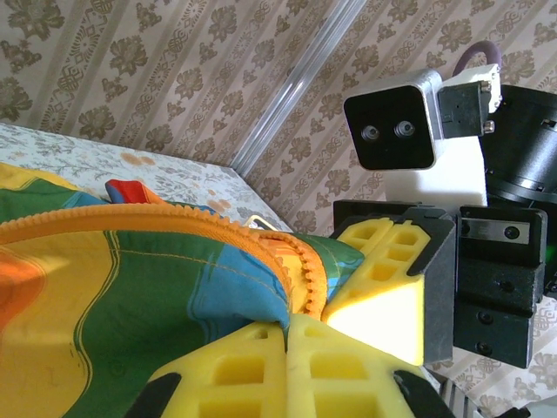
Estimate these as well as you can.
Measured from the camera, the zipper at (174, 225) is 9 centimetres away.
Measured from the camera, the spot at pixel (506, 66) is 66 centimetres away.
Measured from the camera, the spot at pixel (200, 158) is 88 centimetres away.
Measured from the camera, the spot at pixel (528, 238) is 14 centimetres away.
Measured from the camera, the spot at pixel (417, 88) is 14 centimetres away.
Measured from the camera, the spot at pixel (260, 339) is 8 centimetres away.
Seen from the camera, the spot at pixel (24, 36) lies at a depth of 46 centimetres.
